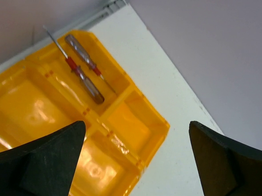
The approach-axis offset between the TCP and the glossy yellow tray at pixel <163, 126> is 14.7 cm.
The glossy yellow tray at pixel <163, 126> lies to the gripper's right.
